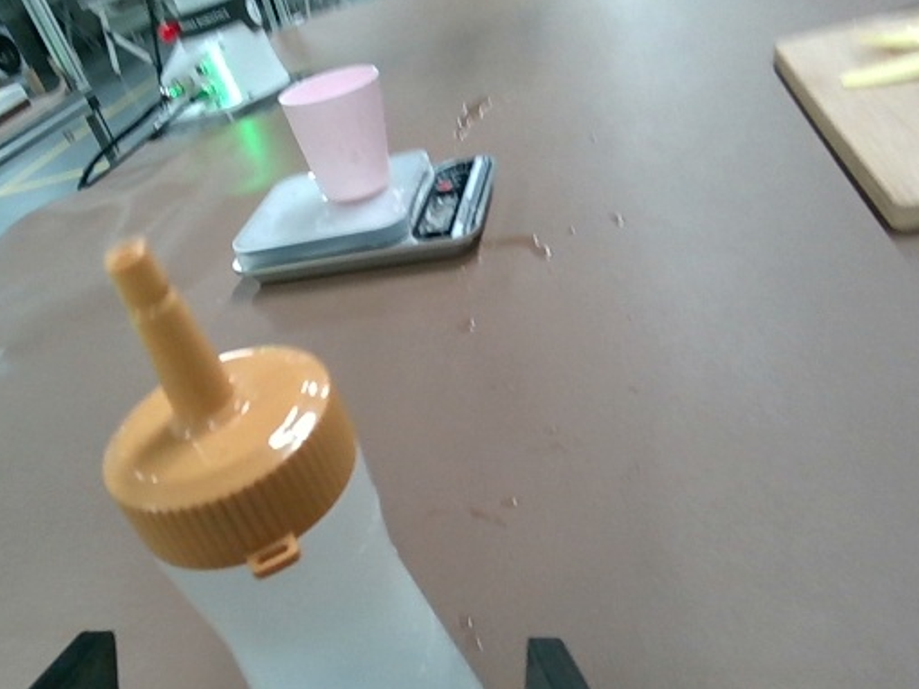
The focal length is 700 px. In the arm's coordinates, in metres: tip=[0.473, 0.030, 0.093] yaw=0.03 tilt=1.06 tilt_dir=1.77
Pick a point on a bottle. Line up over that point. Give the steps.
Bottle: pixel (235, 469)
Where the gripper would land: (327, 650)
Error right in the picture ~ 0.003 m
Error up in the picture ~ 0.000 m
Picture right, in the arm's axes = (cos(yaw), sin(yaw)) = (cos(0.03), sin(0.03)) = (1.000, 0.030)
Picture up, in the arm's axes = (-sin(yaw), cos(yaw)) = (-0.030, 1.000)
Move = error right * picture right + error up * picture up = 0.003 * (1.000, 0.030) + 0.000 * (-0.030, 1.000) = (0.003, 0.000) m
Goal = tip + move = (0.473, 0.030) + (0.003, 0.000) = (0.476, 0.030) m
Distance to move = sqrt(0.003**2 + 0.000**2) = 0.003 m
Lined up before moving (within 0.02 m)? 0.003 < 0.02, so yes
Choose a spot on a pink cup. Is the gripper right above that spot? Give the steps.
Pink cup: pixel (336, 112)
Where the gripper would land: (327, 650)
Error right in the picture ~ -0.007 m
Error up in the picture ~ 0.421 m
Picture right, in the arm's axes = (cos(yaw), sin(yaw)) = (cos(0.03), sin(0.03)) = (1.000, 0.030)
Picture up, in the arm's axes = (-sin(yaw), cos(yaw)) = (-0.030, 1.000)
Move = error right * picture right + error up * picture up = -0.007 * (1.000, 0.030) + 0.421 * (-0.030, 1.000) = (-0.020, 0.421) m
Goal = tip + move = (0.473, 0.030) + (-0.020, 0.421) = (0.453, 0.451) m
Distance to move = sqrt((-0.020)**2 + 0.421**2) = 0.421 m
Lined up (within 0.02 m)? 0.421 >= 0.02, so no
